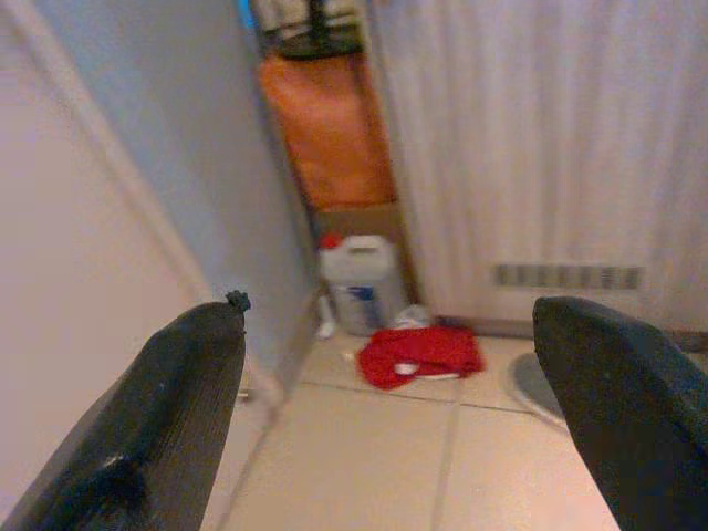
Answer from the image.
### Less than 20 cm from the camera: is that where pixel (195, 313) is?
Yes

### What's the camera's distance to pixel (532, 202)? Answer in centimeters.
About 72.5 cm

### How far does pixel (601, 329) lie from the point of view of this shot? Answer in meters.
About 0.077 m

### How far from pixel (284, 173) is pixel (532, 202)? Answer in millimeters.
About 506 mm

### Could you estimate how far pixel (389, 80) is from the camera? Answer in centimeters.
About 67.7 cm

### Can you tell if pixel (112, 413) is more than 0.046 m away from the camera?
Yes

